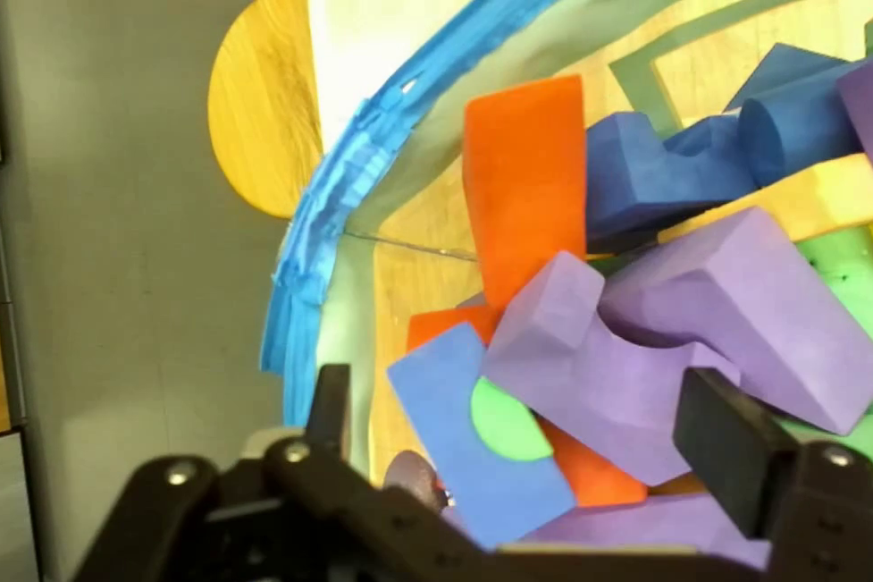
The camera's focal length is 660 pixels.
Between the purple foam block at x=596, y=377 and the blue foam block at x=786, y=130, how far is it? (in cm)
12 centimetres

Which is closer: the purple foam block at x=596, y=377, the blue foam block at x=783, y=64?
the purple foam block

